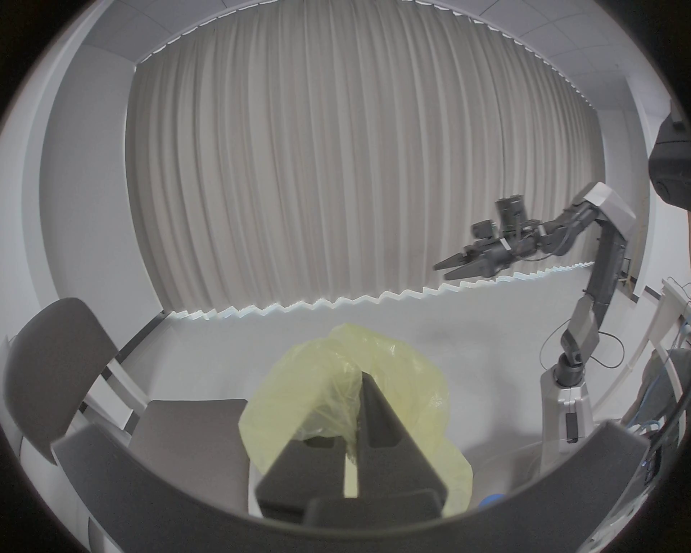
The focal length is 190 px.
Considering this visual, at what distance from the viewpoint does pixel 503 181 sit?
1.251 meters

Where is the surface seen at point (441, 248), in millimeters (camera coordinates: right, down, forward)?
(787, -243, 1439)

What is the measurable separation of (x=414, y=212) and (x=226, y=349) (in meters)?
1.697

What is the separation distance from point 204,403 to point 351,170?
1.414 meters

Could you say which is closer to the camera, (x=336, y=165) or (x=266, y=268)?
(x=336, y=165)

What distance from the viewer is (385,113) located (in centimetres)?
102.5

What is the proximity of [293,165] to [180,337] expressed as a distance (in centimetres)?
167.6

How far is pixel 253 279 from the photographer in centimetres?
143.2

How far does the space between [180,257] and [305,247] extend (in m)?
1.147

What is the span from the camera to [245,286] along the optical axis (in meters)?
1.502

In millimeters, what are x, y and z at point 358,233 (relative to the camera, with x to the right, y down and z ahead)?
(92, -333, 1375)

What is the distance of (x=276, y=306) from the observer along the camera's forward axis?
1593mm

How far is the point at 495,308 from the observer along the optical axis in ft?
4.154

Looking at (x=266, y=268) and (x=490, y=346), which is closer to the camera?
(x=490, y=346)

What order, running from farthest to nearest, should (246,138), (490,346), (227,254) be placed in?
(227,254), (246,138), (490,346)

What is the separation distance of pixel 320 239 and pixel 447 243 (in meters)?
1.042

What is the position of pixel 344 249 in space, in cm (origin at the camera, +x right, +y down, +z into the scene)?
(-1.1, -21.7, 142.2)

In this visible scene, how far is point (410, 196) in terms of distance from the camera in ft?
4.164

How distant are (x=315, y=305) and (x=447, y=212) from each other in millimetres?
1341

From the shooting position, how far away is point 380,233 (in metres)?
1.374

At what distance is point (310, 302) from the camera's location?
1.574 m

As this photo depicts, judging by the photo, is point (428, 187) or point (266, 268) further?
point (266, 268)

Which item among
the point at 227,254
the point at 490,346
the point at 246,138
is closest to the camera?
the point at 490,346
